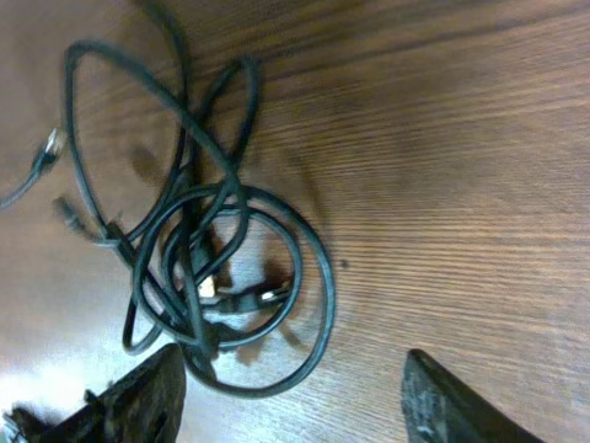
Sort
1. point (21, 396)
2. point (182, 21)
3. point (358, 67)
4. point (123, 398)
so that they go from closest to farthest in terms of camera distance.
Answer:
point (123, 398) → point (358, 67) → point (182, 21) → point (21, 396)

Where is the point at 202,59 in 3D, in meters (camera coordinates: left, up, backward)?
(0.052, 0.090, -0.222)

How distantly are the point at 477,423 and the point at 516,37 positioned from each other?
0.12 m

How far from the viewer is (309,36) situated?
17.8cm

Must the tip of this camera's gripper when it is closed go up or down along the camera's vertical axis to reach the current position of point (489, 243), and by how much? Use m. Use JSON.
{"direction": "up", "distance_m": 0.027}

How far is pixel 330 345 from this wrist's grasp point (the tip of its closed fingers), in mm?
114

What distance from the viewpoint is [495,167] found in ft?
0.47

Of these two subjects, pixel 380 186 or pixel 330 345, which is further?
pixel 330 345

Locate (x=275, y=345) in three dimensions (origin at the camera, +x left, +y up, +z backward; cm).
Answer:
(1.1, -7.0, -22.7)

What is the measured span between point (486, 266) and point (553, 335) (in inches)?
1.27

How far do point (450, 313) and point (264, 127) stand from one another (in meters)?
0.12

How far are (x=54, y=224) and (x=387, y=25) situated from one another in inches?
14.10

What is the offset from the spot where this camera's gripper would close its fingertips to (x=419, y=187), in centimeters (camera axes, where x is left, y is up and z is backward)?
(-5.0, 4.8, -6.5)

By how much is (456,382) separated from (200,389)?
0.25 metres

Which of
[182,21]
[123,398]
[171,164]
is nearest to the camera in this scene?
[123,398]

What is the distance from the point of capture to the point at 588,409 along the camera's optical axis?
13.8 centimetres

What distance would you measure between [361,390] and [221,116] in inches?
6.34

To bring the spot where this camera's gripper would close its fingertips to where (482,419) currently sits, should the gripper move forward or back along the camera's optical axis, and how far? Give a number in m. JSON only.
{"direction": "back", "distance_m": 0.033}

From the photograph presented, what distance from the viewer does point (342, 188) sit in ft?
0.60

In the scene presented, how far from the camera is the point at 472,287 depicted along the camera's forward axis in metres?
0.15

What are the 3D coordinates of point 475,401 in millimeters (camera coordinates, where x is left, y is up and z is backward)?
(-31, -31, -67)

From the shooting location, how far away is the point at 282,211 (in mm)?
198

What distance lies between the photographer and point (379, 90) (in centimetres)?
16.3

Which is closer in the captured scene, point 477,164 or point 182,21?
point 477,164

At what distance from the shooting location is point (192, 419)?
0.30 metres

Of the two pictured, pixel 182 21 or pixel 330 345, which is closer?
pixel 330 345

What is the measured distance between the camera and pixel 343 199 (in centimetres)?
18.2
